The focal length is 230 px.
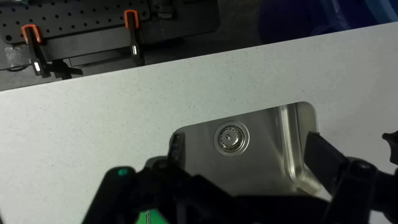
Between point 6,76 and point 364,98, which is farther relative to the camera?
point 6,76

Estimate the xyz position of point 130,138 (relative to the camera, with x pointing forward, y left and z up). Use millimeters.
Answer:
(515, 159, -59)

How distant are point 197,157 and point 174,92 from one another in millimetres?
165

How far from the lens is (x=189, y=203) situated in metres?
0.089

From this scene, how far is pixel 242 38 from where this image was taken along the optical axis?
1.331m

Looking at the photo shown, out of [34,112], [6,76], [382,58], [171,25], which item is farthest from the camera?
[6,76]

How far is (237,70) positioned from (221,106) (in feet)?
0.308

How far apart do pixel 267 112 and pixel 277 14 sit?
812mm

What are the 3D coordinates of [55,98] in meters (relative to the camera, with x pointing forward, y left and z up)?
(0.481, 0.306, 0.031)

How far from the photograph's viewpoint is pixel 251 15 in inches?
52.08

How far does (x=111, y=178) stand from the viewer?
0.340 feet

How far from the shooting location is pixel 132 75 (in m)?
0.500

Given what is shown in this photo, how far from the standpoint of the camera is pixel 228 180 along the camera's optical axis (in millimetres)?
569

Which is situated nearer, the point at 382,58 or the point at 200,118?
the point at 200,118

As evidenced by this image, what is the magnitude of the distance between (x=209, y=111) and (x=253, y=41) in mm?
952

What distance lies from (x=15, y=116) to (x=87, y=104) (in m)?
0.144

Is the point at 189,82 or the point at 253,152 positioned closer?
the point at 189,82

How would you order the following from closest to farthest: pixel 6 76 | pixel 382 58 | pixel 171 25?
pixel 382 58 → pixel 171 25 → pixel 6 76

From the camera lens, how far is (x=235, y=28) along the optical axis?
4.323ft

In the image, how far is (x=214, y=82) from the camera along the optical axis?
1.735 ft

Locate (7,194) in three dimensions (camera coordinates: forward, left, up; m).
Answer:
(0.493, 0.415, -0.176)

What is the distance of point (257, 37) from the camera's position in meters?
1.344

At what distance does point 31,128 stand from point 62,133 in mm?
61
